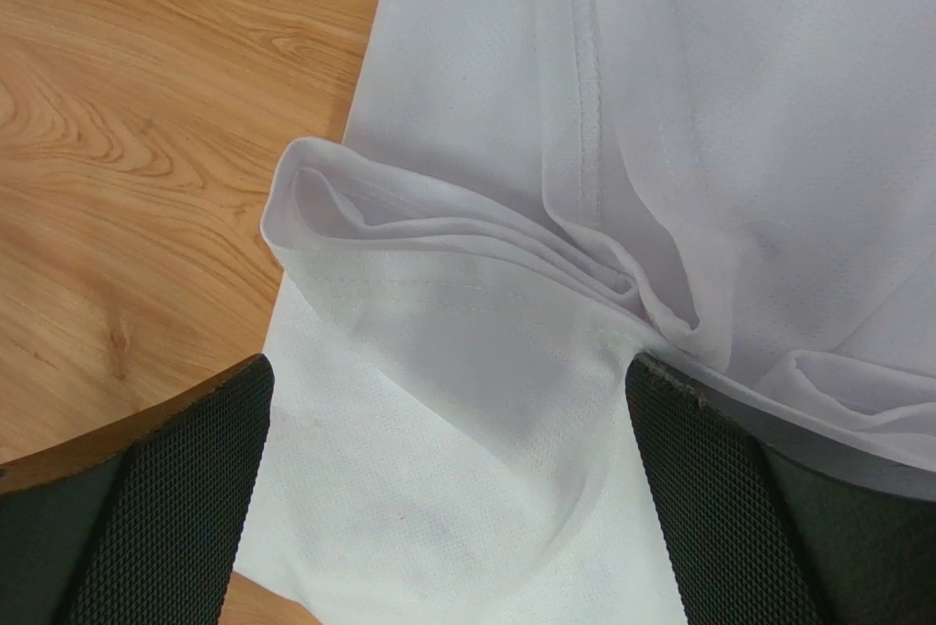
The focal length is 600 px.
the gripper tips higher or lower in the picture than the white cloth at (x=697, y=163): Lower
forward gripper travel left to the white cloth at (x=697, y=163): 40 millimetres
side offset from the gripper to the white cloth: Right by 63 millimetres
